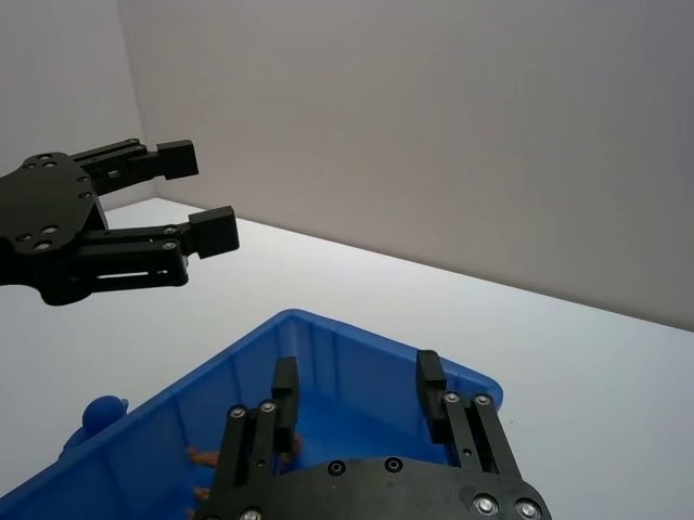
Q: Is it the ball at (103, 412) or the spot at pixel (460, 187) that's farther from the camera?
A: spot at pixel (460, 187)
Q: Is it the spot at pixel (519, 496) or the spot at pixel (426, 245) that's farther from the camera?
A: spot at pixel (426, 245)
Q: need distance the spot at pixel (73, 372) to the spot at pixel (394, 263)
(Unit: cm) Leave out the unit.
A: 38.5
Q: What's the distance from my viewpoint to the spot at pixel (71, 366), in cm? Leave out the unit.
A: 41.2
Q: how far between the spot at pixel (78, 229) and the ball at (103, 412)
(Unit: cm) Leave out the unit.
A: 19.5
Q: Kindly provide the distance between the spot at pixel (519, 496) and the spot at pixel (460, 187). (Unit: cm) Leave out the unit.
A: 45.2
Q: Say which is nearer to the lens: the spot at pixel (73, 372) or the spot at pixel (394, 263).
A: spot at pixel (73, 372)
